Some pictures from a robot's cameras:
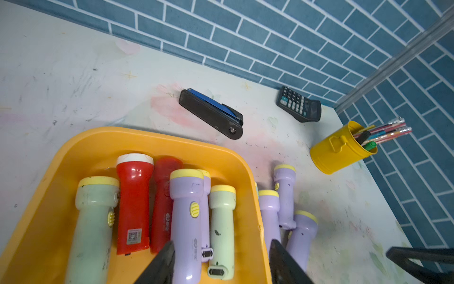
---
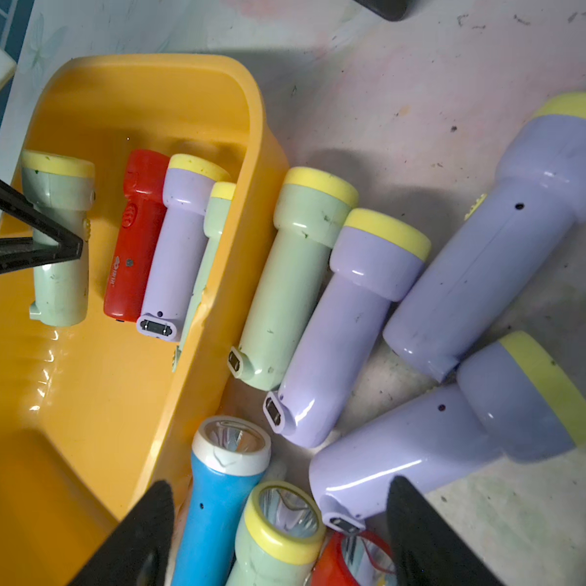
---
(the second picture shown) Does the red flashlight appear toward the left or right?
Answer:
Left.
